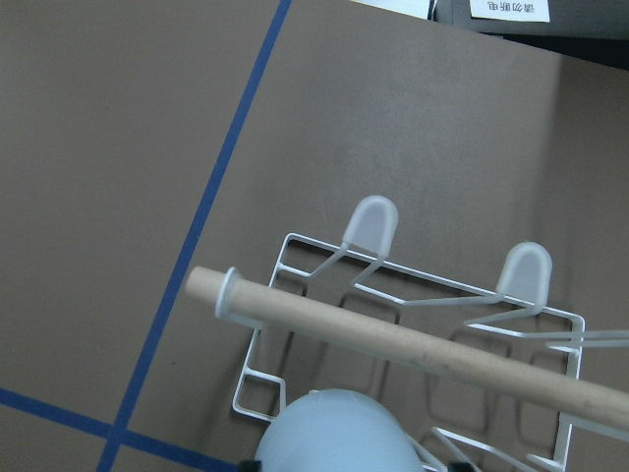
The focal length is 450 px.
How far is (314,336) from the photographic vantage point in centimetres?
17.0

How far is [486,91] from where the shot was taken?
1.288 feet

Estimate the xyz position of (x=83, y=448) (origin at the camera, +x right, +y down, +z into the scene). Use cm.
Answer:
(-16.1, 14.9, 31.4)

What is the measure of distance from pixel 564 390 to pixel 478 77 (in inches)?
12.09

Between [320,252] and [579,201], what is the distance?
0.704ft

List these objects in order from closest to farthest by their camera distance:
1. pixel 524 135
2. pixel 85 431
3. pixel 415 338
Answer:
pixel 415 338 → pixel 85 431 → pixel 524 135

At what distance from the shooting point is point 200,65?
15.51 inches

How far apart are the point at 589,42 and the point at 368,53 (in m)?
0.239

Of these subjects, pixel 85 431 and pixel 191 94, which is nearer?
pixel 85 431

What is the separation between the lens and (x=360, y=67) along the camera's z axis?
39.6 centimetres

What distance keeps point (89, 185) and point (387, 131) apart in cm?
24.6

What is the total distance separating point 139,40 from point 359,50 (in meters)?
0.194

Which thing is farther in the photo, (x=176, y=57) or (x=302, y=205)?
(x=176, y=57)

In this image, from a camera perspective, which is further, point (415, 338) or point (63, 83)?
point (63, 83)

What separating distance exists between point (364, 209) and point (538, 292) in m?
0.081

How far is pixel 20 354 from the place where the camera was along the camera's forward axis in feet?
1.081

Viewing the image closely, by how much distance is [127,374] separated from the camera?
1.074 ft

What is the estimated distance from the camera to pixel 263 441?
0.185 m

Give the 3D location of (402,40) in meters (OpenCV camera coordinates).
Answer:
(0.077, -0.172, 0.404)

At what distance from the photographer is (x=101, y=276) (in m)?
0.345

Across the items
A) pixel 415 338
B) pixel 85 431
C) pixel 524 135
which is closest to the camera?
pixel 415 338

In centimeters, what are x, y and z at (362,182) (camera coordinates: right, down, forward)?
(3.8, -4.2, 36.9)

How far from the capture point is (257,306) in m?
0.170
